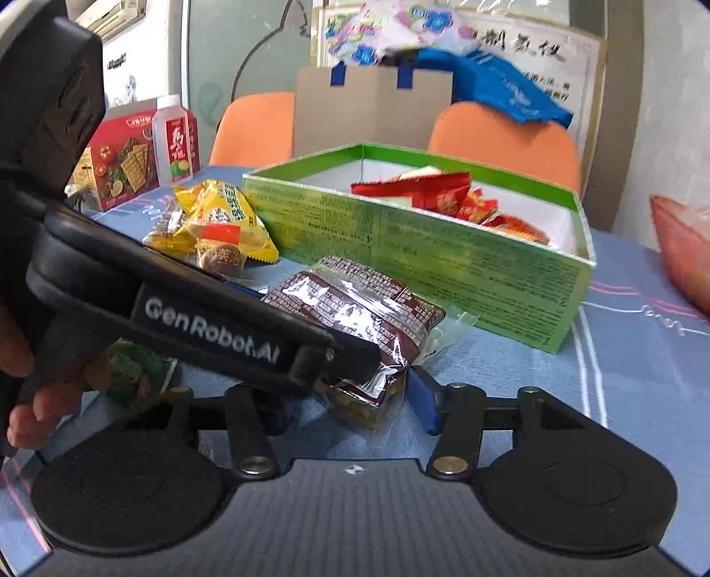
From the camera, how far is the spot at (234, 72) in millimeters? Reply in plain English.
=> Close to 1067 mm.
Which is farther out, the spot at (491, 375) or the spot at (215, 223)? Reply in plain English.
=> My answer is the spot at (215, 223).
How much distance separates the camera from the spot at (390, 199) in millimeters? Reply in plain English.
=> Depth: 214 mm.
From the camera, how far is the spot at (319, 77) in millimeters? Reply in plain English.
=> The spot at (319, 77) sits about 732 mm away.
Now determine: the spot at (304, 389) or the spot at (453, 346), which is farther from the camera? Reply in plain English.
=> It's the spot at (453, 346).
